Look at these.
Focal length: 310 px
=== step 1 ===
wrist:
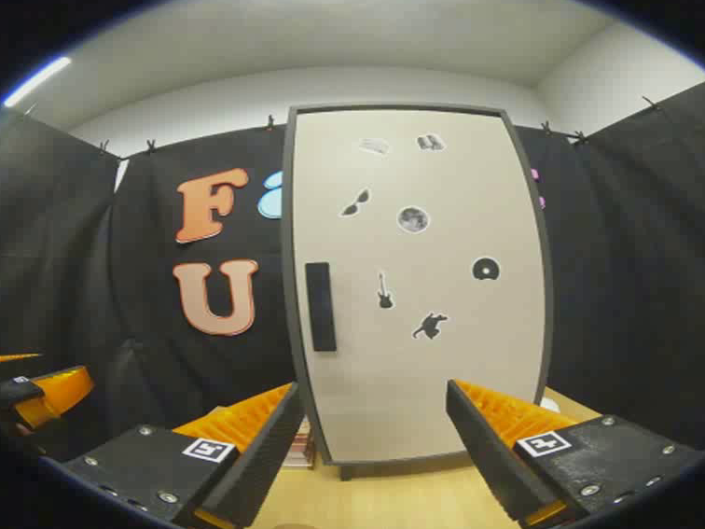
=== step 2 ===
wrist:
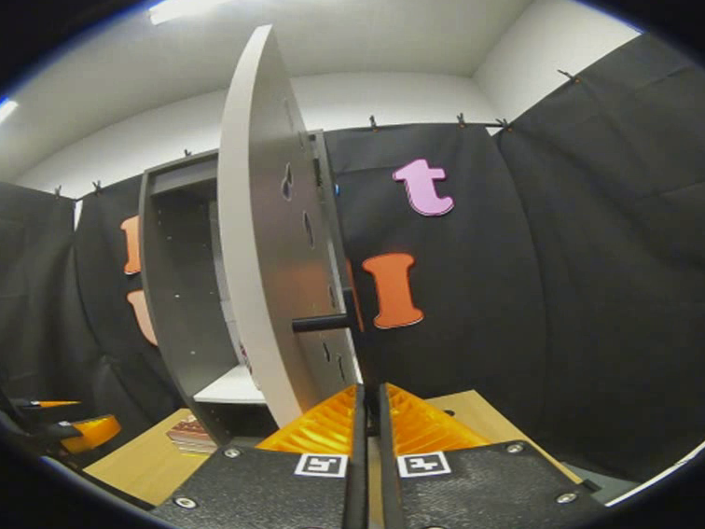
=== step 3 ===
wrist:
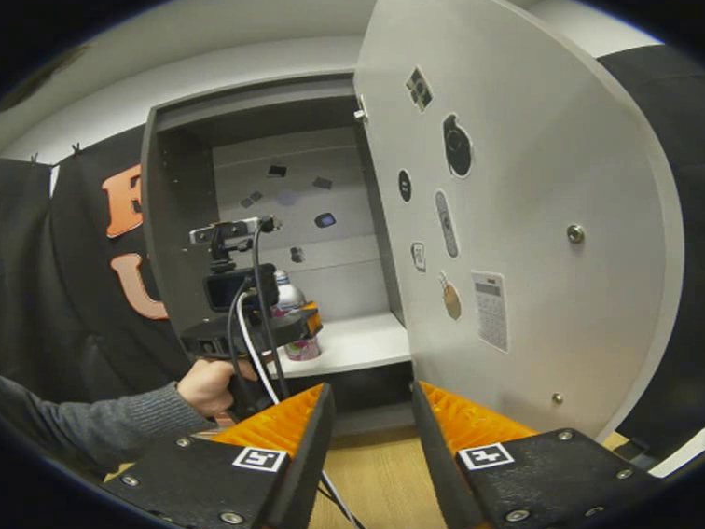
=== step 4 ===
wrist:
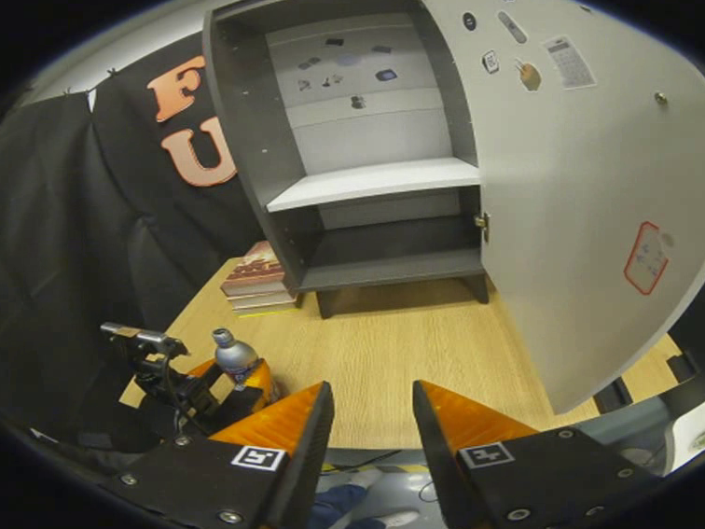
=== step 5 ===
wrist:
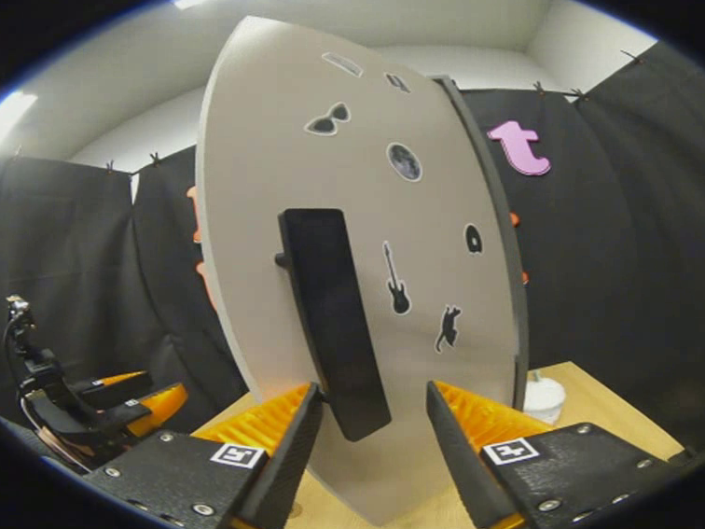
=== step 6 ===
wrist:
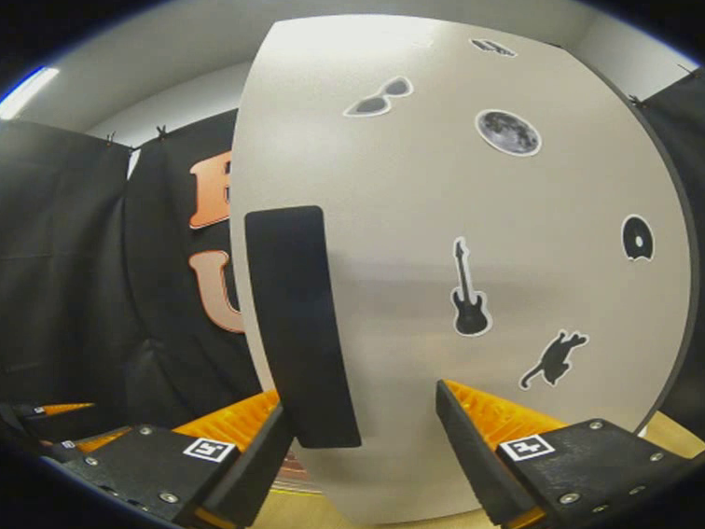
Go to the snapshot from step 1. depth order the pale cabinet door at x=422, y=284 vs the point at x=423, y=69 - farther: the point at x=423, y=69
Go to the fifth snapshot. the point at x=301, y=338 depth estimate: 16 cm
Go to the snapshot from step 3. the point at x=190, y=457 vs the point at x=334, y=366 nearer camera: the point at x=190, y=457
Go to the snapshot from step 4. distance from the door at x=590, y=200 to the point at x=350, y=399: 52 cm
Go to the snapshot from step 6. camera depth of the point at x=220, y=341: 98 cm
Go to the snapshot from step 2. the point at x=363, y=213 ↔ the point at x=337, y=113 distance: 116 cm
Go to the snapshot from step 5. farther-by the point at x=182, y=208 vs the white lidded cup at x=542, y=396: 60 cm
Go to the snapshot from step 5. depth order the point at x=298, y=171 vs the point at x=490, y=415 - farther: the point at x=298, y=171
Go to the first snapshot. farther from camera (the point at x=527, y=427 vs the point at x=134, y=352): the point at x=134, y=352
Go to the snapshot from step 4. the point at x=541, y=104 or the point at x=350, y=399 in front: the point at x=541, y=104
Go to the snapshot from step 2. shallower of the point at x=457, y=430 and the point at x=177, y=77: the point at x=457, y=430
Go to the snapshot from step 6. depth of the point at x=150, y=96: 152 cm
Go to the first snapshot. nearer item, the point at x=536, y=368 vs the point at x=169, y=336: the point at x=536, y=368
